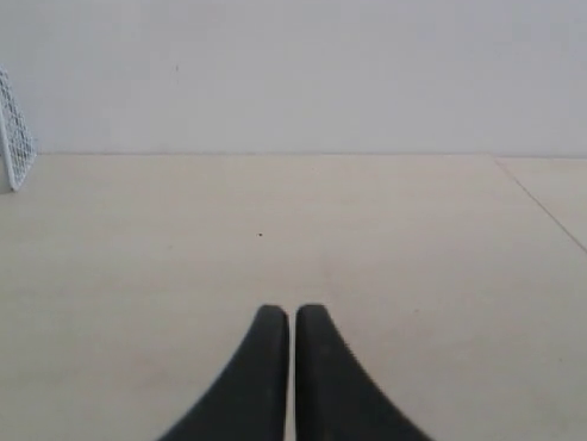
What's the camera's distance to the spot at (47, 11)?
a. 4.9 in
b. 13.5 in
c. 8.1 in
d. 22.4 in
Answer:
d
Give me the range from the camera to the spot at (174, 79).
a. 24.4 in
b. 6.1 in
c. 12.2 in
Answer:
a
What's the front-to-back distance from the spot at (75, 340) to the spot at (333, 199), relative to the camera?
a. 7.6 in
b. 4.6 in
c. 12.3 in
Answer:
a
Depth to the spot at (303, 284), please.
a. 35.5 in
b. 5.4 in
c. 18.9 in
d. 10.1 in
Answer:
c
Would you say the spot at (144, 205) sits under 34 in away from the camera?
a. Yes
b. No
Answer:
a
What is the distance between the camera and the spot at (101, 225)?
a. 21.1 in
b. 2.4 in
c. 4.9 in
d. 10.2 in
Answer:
a
